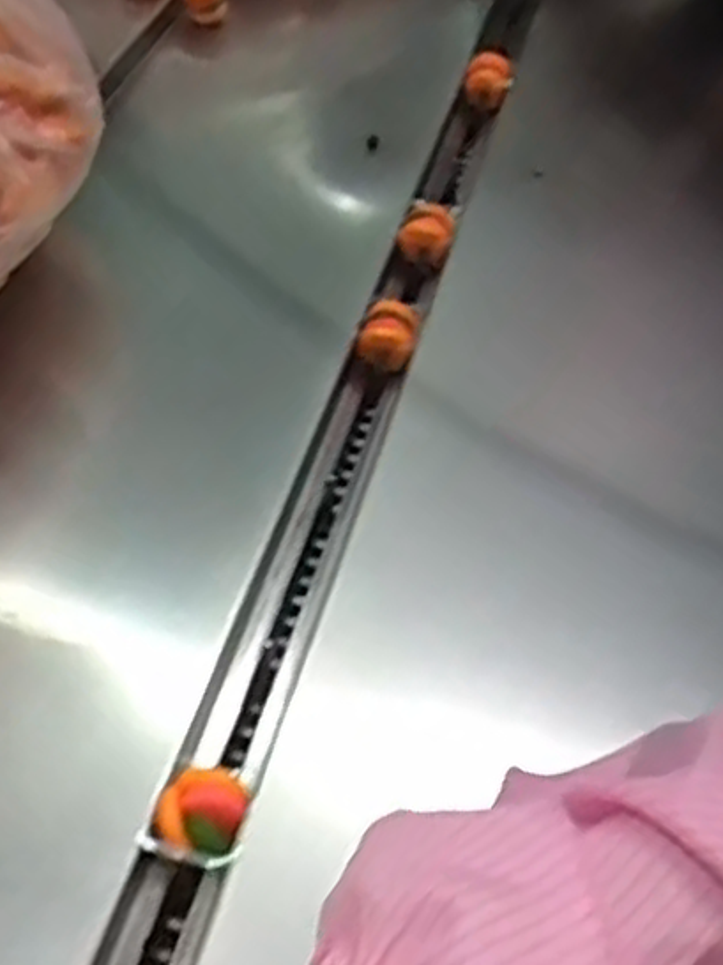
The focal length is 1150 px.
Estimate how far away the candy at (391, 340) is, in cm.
66.1
